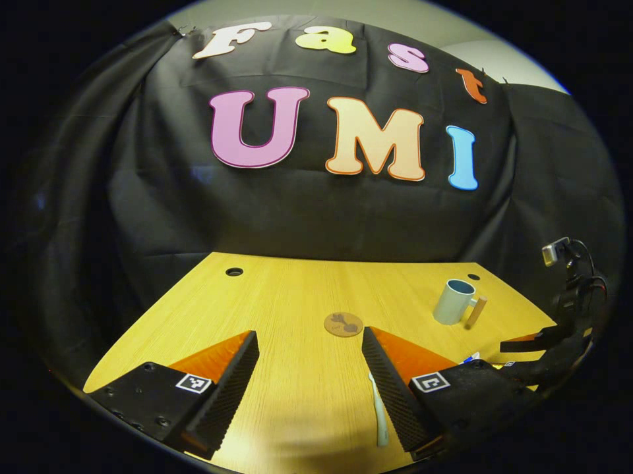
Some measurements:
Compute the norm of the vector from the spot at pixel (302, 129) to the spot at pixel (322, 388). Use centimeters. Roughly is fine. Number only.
67
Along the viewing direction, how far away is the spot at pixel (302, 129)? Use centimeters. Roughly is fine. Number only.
53
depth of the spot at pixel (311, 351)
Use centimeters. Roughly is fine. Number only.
30
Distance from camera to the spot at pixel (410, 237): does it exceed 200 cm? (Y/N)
N
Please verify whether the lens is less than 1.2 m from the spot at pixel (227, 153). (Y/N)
Y
